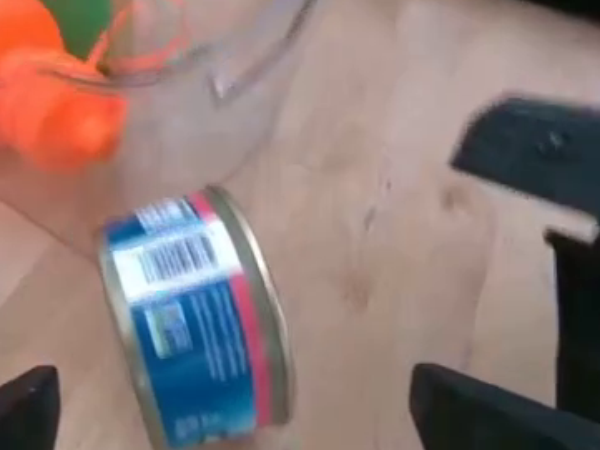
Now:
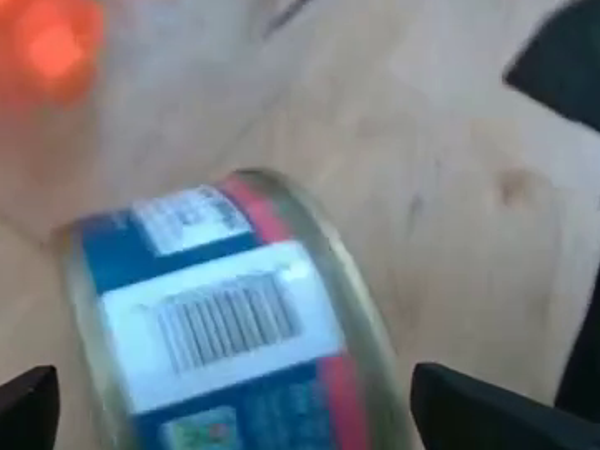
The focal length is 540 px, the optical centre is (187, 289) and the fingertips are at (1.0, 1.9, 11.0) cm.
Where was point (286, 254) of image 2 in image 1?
[213, 227]
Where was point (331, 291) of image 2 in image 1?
[236, 245]
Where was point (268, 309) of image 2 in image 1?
[198, 251]
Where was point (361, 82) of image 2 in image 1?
[326, 133]
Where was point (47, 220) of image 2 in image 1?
[89, 234]
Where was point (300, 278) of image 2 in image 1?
[218, 238]
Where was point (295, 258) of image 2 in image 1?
[217, 229]
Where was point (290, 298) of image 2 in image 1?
[210, 246]
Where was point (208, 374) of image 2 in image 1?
[165, 283]
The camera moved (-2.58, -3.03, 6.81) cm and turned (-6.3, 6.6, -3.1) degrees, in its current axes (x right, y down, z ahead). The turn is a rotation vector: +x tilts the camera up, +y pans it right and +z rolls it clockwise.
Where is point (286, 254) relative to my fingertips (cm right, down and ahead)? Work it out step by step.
In image 1: (213, 227)
Lens distortion: small
Corrected for the turn = (213, 227) rotated by (6.3, -6.6, 3.1) degrees = (156, 166)
Disparity in x = 156 − 286 = -130 px
Pixels from centre = 156 − 187 = -31 px
Depth = (focal length × move right − pixels from centre × move ahead) ÷ disparity = (540 × (-2.58) − (-31) × 6.81) ÷ (-130) = (-1393.2 − (-211.11)) ÷ (-130) = -1182.09 ÷ (-130) = 9.1 cm
Right of the camera = (x − centre x) × depth ÷ focal length = (286 − 187) × 9.1 ÷ 540 = 1.7 cm
Down from the camera = (y − centre y) × depth ÷ focal length = (254 − 289) × 9.1 ÷ 540 = -0.6 cm
From the fingertips = (right, down, depth) − fingertips = (1.7, -0.6, 9.1) − (1.0, 1.9, 11.0) = (0.7, -2.5, -1.9) cm
Between the fingers? no
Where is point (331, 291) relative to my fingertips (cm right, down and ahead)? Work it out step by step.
In image 1: (236, 245)
Lens distortion: small
Corrected for the turn = (236, 245) rotated by (6.3, -6.6, 3.1) degrees = (178, 186)
Disparity in x = 178 − 331 = -153 px
Pixels from centre = 178 − 187 = -9 px
Depth = (focal length × move right − pixels from centre × move ahead) ÷ disparity = (540 × (-2.58) − (-9) × 6.81) ÷ (-153) = (-1393.2 − (-61.29)) ÷ (-153) = -1331.91 ÷ (-153) = 8.7 cm
Right of the camera = (x − centre x) × depth ÷ focal length = (331 − 187) × 8.7 ÷ 540 = 2.3 cm
Down from the camera = (y − centre y) × depth ÷ focal length = (291 − 289) × 8.7 ÷ 540 = 0.0 cm
From the fingertips = (right, down, depth) − fingertips = (2.3, 0.0, 8.7) − (1.0, 1.9, 11.0) = (1.3, -1.9, -2.3) cm
Between the fingers? no
